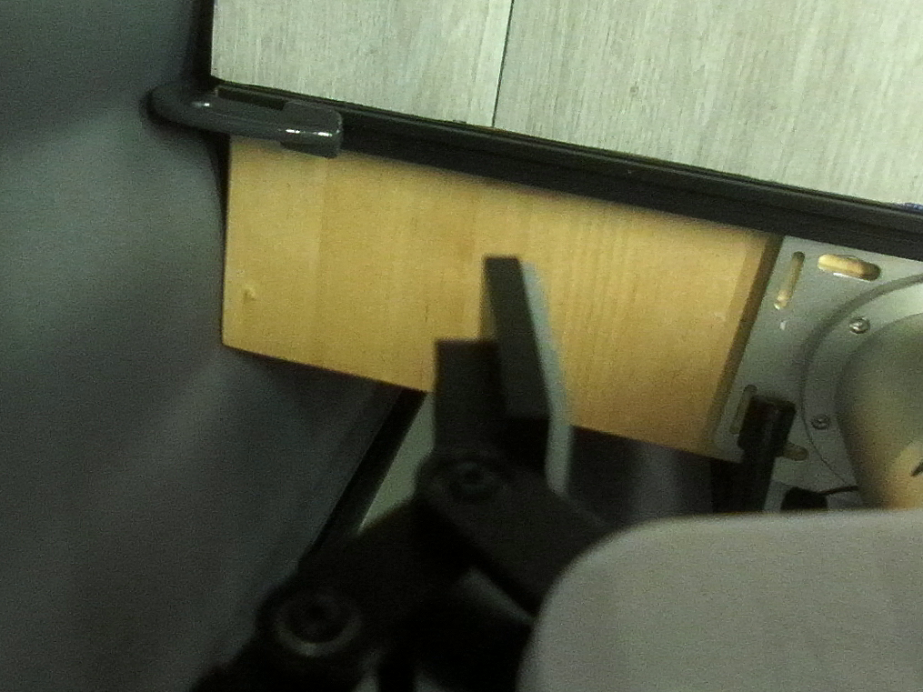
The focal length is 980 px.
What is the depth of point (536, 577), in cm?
9.3
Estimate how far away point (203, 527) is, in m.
0.60
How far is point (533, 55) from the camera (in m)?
0.49
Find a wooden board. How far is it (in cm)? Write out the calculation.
Location: (363, 234)
Edge pixels: (228, 237), (739, 345)
Size in the image = √((739 - 228)² + (345 - 237)²) = 522 px
Physical size ≈ 28.9 cm
Depth = focal length · physical size / size in the image = 980 · 28.9 / 522 = 54.3 cm
